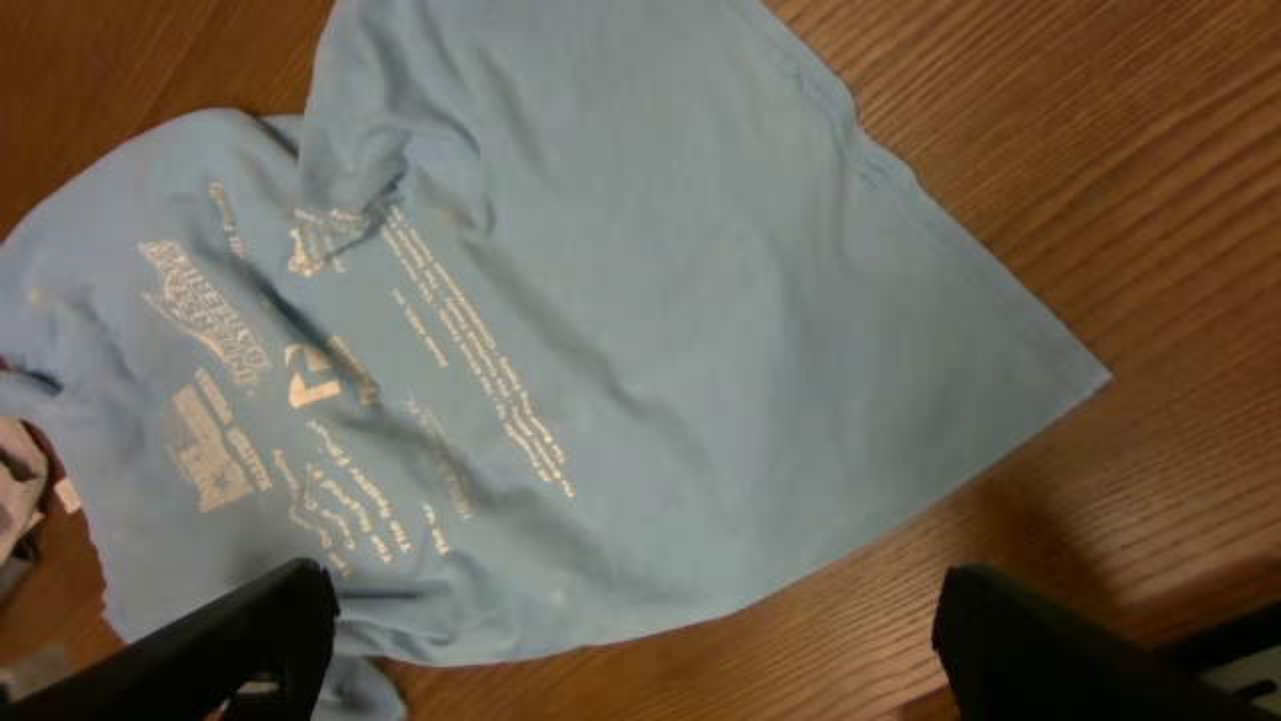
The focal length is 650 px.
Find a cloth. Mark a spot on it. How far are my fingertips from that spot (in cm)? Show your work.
Where the fingertips would meet: at (633, 596), depth: about 9.5 cm
Cloth: at (535, 333), depth: about 36.9 cm
Forward = object depth - fingertip depth = 36.9 - 9.5 = 27.4 cm
Right of the fingertips: about -5.6 cm
Down from the fingertips: about -4.9 cm
Distance = sqrt(forward^2 + right^2 + down^2) = sqrt(27.4^2 + (-5.6)^2 + (-4.9)^2) = 28.4 cm
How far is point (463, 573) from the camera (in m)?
0.416
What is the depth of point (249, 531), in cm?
47.1
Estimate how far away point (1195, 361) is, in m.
0.275
